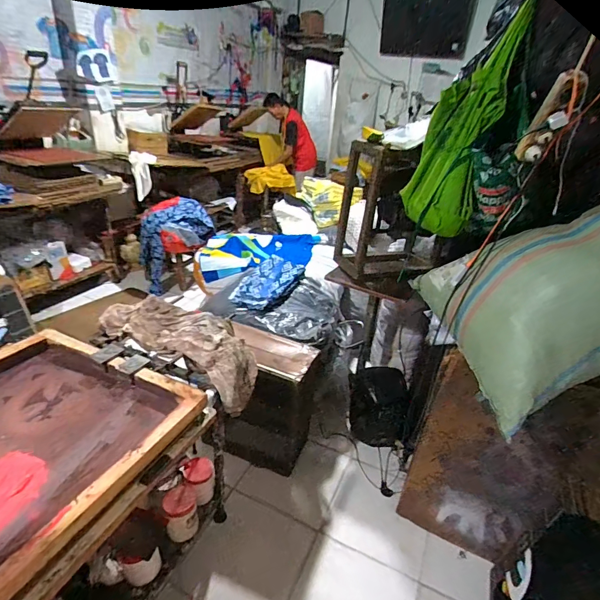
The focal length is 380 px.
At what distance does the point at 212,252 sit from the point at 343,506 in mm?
1729

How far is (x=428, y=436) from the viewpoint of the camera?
1455 mm

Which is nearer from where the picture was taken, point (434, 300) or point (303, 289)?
point (434, 300)

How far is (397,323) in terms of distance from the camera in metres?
2.173

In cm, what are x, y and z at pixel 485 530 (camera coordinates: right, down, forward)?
(69.9, 86.9, 138.7)

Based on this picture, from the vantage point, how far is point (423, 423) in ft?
4.880

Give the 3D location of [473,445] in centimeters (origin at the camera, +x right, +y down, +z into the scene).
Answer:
(62.3, 52.0, 132.8)

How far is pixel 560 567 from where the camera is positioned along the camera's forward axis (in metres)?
1.029

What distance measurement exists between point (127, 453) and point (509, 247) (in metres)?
1.131

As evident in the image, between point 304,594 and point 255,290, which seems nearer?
point 304,594

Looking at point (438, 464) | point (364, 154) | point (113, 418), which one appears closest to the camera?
point (113, 418)

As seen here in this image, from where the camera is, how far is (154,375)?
1.049 meters

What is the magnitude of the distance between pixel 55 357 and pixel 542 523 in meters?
1.631

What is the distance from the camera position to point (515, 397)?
3.063ft

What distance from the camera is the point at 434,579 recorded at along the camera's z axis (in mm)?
1495

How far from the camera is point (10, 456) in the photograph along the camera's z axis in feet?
2.724

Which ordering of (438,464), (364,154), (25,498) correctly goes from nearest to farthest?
(25,498)
(438,464)
(364,154)

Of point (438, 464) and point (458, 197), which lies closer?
point (458, 197)

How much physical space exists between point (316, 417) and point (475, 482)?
77.0 cm

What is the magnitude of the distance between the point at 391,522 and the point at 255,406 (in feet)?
2.550

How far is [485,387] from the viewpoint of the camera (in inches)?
41.14

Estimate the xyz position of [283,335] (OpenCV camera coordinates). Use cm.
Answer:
(-7.3, 15.9, 168.7)

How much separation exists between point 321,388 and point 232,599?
935mm
